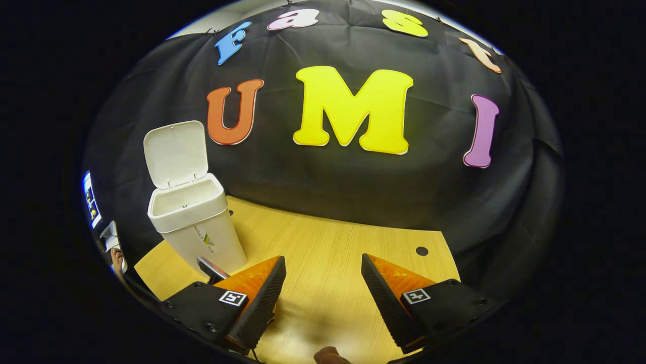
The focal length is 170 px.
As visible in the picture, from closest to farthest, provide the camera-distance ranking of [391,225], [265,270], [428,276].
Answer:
[265,270] < [428,276] < [391,225]

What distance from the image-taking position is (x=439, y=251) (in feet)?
1.522

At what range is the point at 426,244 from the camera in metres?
0.507

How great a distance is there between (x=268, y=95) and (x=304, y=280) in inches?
27.71

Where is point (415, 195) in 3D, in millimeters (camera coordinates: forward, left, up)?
(504, -321, -34)

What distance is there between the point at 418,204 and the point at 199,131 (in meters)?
0.782

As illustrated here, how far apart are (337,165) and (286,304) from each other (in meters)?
0.498

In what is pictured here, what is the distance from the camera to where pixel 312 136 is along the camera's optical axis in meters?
0.497

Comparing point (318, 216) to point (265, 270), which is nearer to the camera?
point (265, 270)

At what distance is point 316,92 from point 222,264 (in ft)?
2.133

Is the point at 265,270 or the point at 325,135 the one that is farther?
the point at 325,135

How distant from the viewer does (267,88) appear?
462 millimetres

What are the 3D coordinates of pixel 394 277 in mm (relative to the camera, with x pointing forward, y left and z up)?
(94, -52, -76)

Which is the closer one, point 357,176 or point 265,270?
point 265,270

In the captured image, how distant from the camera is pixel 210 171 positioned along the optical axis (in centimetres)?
68.9

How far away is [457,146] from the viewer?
0.369 meters

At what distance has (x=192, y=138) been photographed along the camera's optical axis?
334 mm

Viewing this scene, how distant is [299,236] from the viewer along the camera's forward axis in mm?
570

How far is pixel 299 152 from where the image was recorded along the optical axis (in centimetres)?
53.3

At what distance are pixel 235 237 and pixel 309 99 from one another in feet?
1.690

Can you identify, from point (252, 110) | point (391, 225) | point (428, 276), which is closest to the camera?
point (428, 276)

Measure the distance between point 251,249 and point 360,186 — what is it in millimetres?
453

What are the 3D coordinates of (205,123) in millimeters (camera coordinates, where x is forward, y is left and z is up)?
(574, 588, 361)
